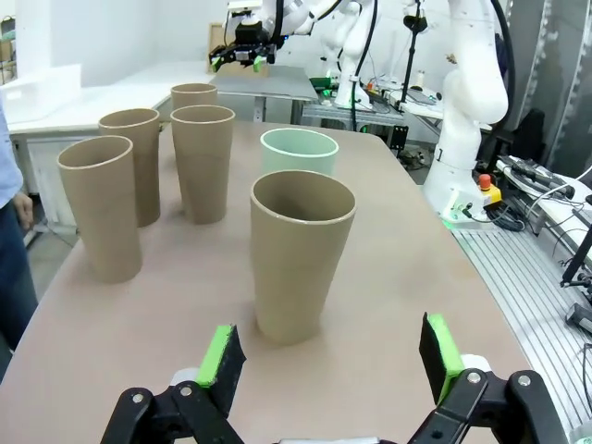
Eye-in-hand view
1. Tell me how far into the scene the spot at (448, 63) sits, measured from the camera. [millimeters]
2809 mm.
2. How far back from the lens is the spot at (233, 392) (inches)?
4.5 in.
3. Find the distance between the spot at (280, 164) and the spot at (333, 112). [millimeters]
1638 mm.
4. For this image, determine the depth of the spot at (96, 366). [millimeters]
276 mm.
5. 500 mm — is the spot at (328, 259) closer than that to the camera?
Yes.
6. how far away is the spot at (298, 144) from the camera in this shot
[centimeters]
41.2 cm.
